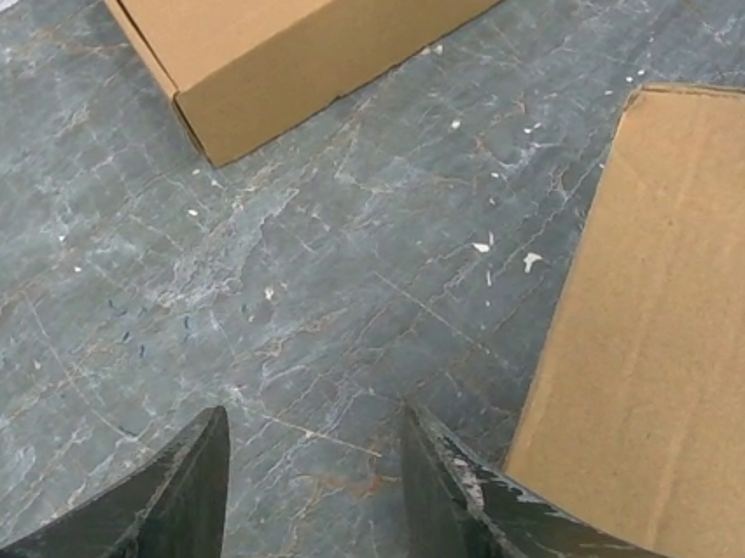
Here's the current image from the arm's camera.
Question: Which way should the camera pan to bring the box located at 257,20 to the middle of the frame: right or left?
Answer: left

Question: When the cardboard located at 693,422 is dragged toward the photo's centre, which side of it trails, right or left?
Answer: right

